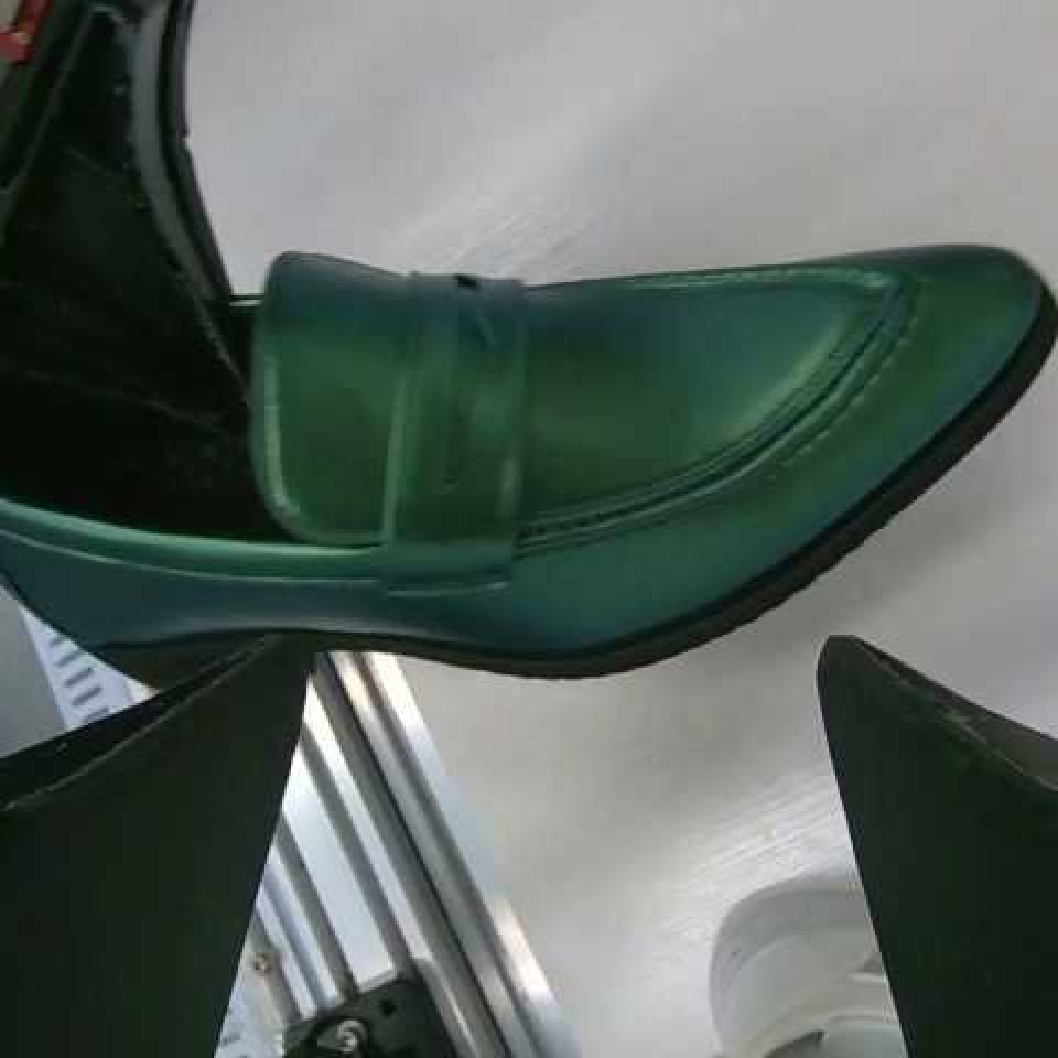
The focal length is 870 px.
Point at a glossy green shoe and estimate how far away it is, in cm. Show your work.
Location: (574, 479)
Edge pixels: (475, 279), (483, 669)
Apparent size = sqrt((483 - 475)**2 + (669 - 279)**2) = 390 px
True size ~ 9.3 cm
Distance = focal length * true size / apparent size = 870 * 9.3 / 390 = 20.7 cm
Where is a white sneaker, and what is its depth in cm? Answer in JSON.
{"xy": [799, 986], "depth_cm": 28.9}
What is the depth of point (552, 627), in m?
0.19
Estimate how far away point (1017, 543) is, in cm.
33.8
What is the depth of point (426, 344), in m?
0.19
